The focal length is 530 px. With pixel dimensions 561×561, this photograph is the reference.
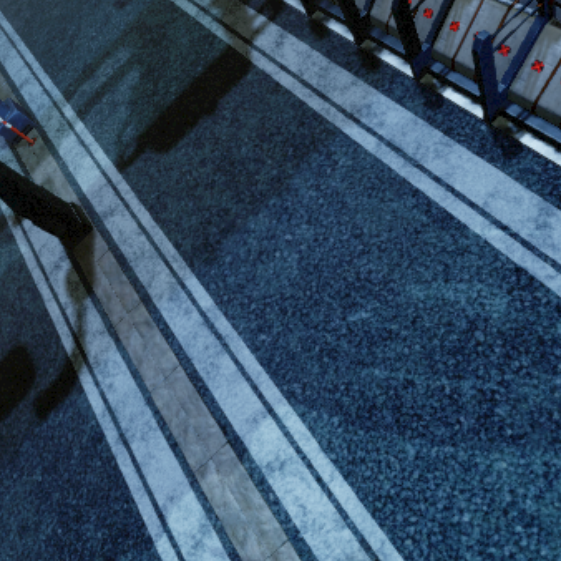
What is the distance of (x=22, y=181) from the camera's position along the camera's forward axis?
25.0ft

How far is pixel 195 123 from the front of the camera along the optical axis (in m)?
8.47

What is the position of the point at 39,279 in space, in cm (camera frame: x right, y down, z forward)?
(-399, -2, 873)

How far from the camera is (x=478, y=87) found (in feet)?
18.8

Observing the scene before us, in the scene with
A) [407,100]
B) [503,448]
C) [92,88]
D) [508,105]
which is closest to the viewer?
[503,448]

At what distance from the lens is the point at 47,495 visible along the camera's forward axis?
277 inches

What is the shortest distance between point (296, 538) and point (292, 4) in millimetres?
7673

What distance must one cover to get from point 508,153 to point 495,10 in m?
1.59

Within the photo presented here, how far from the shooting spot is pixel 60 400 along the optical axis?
297 inches

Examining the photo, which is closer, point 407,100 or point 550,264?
point 550,264

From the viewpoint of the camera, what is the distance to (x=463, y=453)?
5080 mm

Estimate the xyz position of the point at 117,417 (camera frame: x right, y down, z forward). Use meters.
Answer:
(-2.16, 1.80, 7.00)

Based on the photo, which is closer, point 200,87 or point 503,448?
point 503,448

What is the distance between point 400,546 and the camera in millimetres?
5026

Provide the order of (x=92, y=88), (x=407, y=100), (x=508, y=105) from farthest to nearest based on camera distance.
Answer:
(x=92, y=88), (x=407, y=100), (x=508, y=105)

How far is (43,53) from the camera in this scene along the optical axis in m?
11.5

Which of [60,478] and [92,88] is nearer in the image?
[60,478]

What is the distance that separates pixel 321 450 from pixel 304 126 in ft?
14.2

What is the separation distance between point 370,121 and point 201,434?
4.50m

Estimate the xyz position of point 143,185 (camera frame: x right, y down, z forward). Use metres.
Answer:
(-2.20, -1.54, 8.47)

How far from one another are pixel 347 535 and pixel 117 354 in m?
3.96

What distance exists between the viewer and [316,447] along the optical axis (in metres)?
5.72

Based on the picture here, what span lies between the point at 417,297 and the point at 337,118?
2.88 meters
